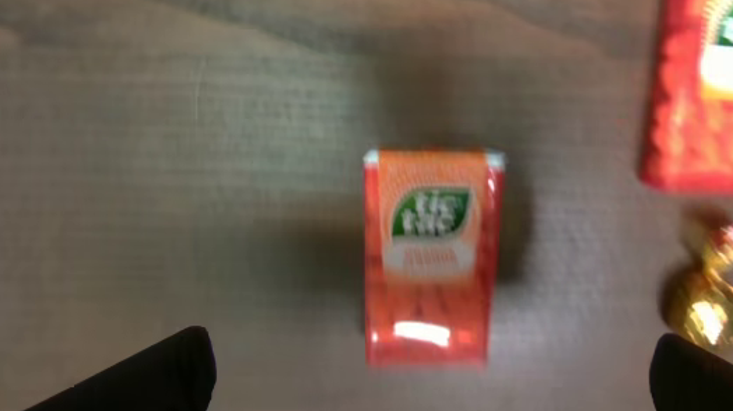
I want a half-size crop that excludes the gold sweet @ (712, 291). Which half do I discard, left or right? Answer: Right.
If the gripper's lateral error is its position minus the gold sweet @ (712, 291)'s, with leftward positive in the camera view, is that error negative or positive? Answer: Positive.
